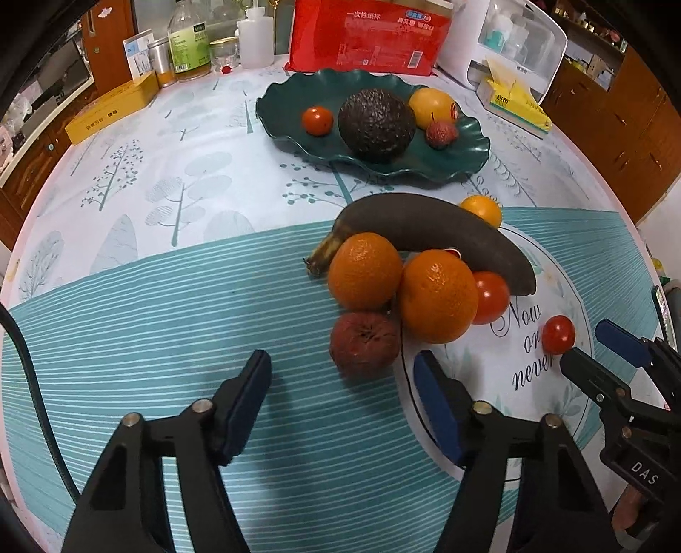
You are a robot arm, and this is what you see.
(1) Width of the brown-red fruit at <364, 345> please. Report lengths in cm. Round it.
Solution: ~3 centimetres
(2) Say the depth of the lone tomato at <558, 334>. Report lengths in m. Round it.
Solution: ~0.13 metres
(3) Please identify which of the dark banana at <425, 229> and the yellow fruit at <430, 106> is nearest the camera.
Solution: The dark banana
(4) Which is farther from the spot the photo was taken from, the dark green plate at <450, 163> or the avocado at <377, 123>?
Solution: The dark green plate
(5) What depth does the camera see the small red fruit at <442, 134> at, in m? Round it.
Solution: ~0.20 metres
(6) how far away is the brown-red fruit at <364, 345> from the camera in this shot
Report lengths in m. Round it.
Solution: ~0.11 metres
